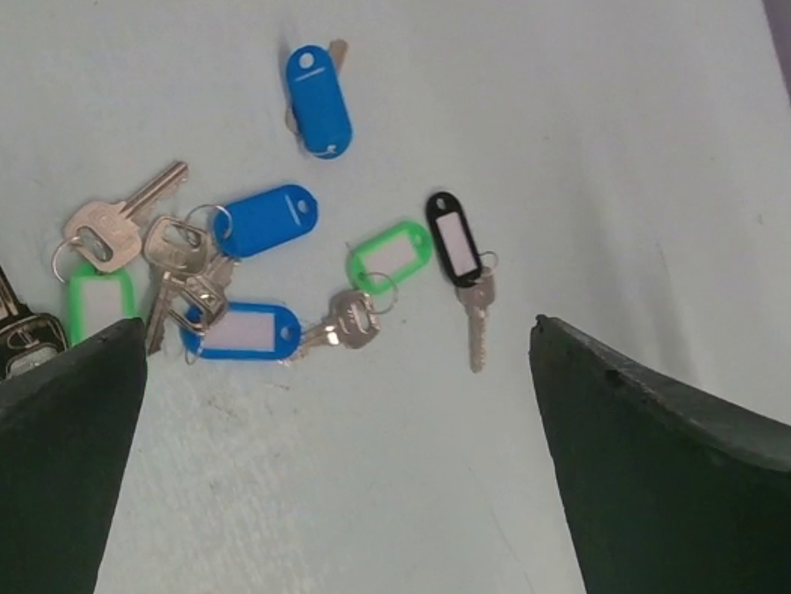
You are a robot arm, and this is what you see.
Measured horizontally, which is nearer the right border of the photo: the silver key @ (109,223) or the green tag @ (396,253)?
the green tag
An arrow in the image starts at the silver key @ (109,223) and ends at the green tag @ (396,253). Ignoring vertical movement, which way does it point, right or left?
right
